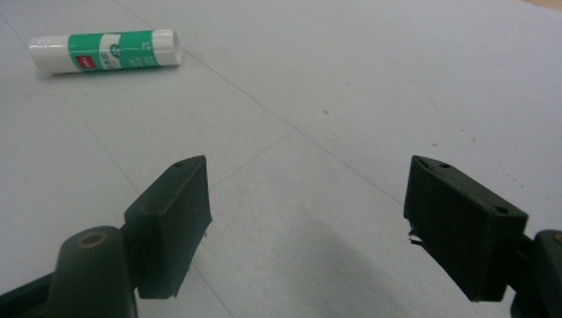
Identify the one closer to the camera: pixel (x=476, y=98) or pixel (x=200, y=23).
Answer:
Pixel (x=476, y=98).
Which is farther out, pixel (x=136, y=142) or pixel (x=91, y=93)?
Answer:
Pixel (x=91, y=93).
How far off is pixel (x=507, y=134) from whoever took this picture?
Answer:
Approx. 181mm.
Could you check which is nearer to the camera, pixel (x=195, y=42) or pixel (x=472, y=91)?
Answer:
Pixel (x=472, y=91).
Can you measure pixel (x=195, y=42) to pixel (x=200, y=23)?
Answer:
Approx. 33mm.
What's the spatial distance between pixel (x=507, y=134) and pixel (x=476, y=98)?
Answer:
Approx. 35mm.
